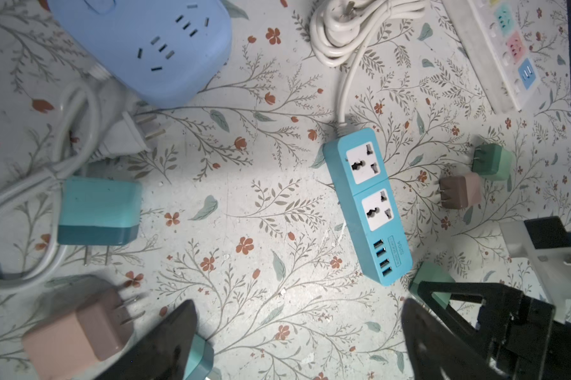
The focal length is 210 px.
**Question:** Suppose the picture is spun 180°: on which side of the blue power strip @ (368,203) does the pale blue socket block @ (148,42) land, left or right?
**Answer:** right

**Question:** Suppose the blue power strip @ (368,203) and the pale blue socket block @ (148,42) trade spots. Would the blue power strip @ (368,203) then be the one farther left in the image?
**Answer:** yes

